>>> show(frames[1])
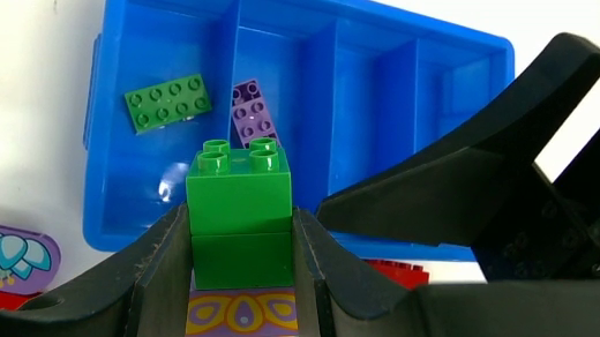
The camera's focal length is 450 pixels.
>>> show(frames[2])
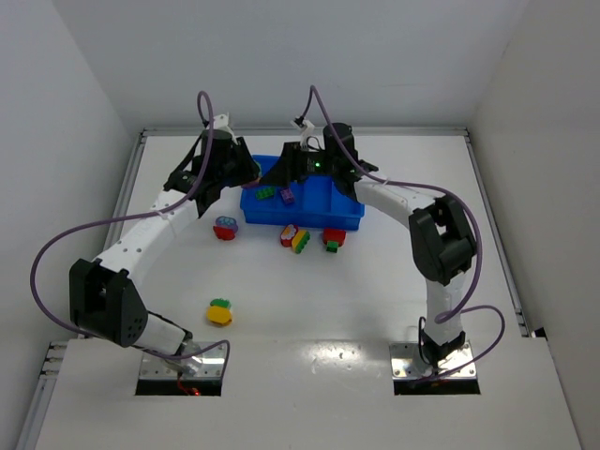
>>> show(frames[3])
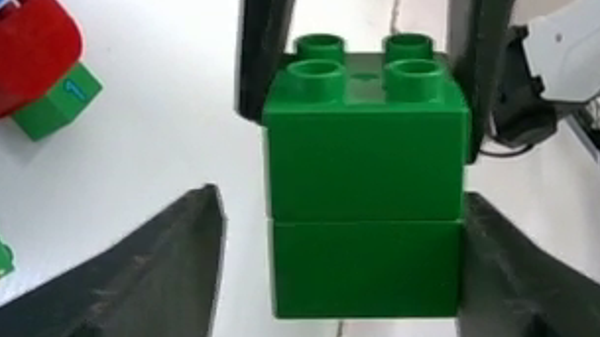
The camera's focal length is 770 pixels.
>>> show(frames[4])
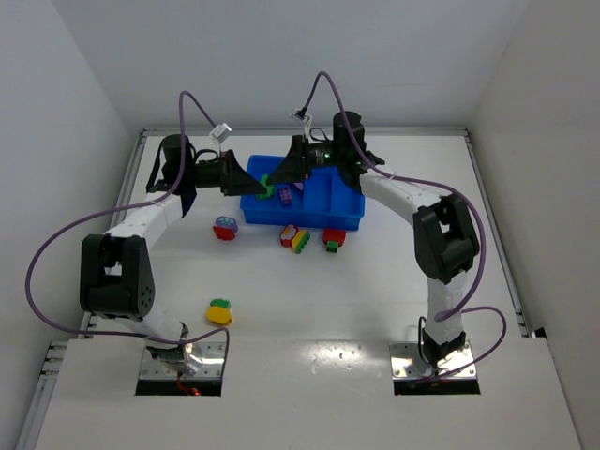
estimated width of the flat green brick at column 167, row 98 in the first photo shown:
0.031 meters
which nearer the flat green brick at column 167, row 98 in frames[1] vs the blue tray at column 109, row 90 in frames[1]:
the blue tray
